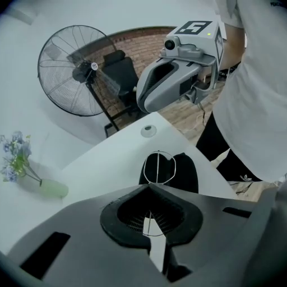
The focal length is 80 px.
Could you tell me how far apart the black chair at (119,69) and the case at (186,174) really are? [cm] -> About 124.6 cm apart.
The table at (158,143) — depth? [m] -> About 0.280 m from the camera.
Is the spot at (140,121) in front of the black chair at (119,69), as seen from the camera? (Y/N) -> Y
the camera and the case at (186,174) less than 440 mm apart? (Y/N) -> Y
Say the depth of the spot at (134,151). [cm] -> Looks like 29.0 cm.
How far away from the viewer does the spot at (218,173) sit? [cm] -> Approximately 18.0 cm.
